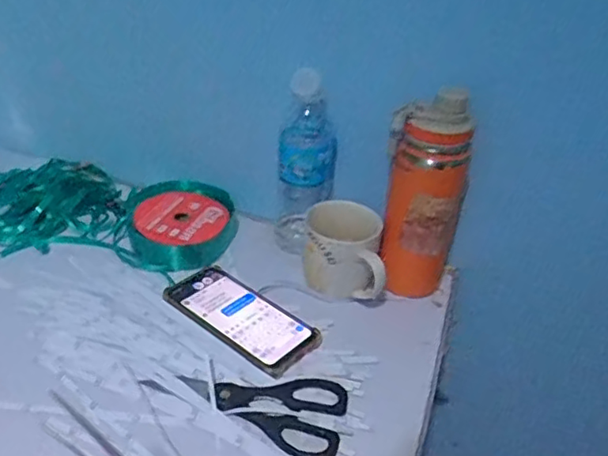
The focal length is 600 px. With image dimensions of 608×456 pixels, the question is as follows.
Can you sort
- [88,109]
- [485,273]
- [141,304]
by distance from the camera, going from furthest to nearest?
[88,109]
[485,273]
[141,304]

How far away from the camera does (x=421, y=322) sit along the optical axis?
668mm

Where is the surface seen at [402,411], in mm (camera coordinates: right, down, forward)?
(92, 173, 564)

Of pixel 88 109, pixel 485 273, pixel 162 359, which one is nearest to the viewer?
pixel 162 359

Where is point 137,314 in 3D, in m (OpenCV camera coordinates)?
(-0.178, 0.092, 0.627)

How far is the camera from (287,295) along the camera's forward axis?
666 millimetres

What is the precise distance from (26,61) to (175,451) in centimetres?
60.1

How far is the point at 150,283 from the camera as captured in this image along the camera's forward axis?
67.0 cm

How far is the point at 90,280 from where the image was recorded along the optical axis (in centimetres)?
67.9

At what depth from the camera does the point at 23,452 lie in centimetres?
49.0

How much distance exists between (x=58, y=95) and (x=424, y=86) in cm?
53.4

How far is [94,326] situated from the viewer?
614 millimetres

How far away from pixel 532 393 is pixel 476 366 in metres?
0.080

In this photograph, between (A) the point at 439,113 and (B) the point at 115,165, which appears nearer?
(A) the point at 439,113

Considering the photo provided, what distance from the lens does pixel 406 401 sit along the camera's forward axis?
0.574 m

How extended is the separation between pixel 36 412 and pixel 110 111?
44.1cm

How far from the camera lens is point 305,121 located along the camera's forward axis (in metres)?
0.674

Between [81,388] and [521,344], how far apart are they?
0.546 metres

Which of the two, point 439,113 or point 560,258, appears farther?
point 560,258

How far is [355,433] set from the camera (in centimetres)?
53.6

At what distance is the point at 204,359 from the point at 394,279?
0.787 ft

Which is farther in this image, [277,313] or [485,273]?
[485,273]

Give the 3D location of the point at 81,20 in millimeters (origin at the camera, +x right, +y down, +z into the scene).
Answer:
(-283, -264, 748)
